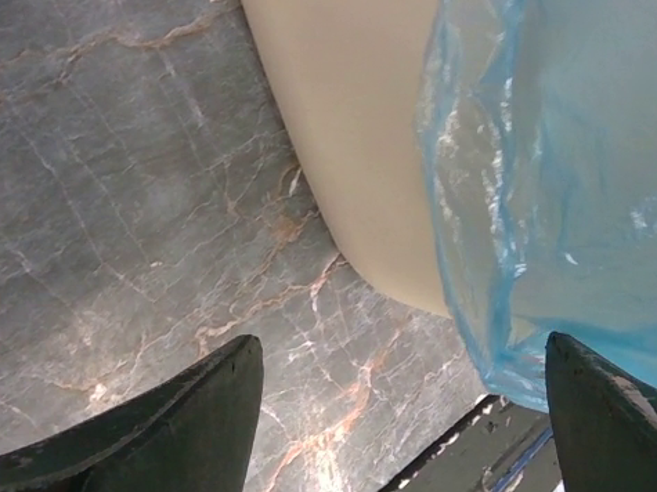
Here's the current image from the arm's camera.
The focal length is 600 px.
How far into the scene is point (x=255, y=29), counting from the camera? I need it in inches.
Around 7.5 in.
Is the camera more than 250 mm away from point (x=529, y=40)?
No.
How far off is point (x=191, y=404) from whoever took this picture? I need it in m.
Around 0.103 m.
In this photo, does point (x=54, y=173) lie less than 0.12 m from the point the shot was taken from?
No.
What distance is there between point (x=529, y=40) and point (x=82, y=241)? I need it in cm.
Around 12.4 cm.
